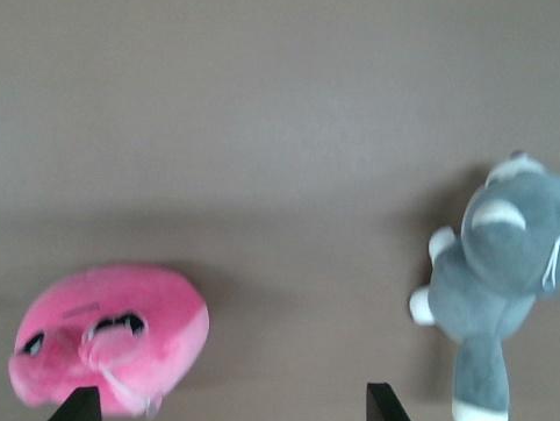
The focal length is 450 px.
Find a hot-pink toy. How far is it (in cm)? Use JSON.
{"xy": [120, 328], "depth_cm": 34.7}
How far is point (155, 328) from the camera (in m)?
0.387
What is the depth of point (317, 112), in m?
0.493
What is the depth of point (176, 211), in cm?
50.8
